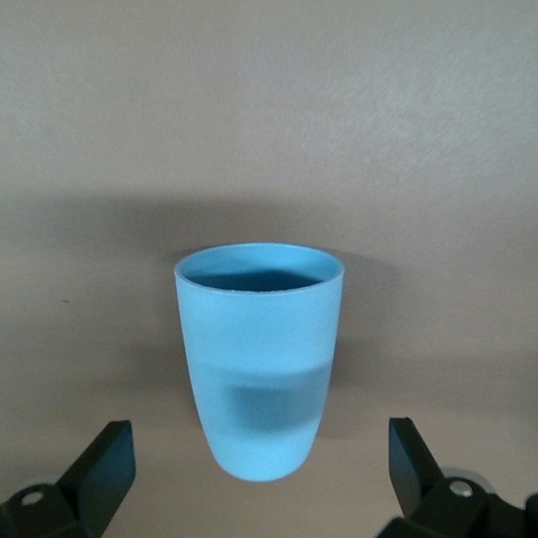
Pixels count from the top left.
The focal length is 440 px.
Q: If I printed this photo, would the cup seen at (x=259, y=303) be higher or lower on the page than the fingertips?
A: higher
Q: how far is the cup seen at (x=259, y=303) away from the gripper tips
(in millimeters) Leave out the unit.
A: 52
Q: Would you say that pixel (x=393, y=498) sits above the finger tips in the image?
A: no
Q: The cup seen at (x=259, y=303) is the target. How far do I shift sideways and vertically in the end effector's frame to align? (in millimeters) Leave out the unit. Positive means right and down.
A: [-2, -43]
